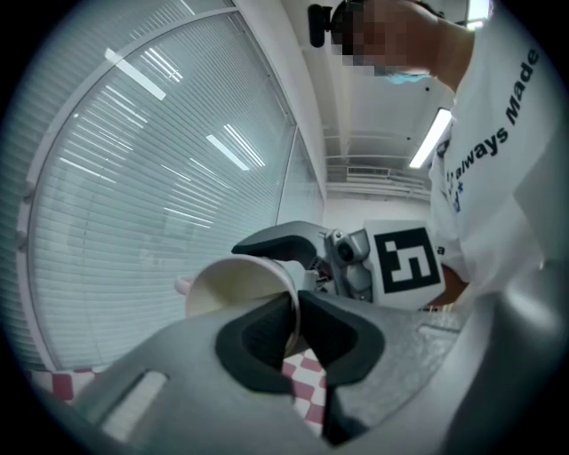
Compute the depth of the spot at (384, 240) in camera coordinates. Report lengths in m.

0.107 m, roughly.

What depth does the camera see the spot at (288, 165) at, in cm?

Maybe 117.1 cm.

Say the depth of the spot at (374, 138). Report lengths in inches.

That's 86.3 in.

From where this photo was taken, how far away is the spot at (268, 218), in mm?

It's about 964 mm away.

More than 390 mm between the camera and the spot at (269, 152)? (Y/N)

Y

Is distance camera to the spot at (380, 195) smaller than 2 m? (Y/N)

N

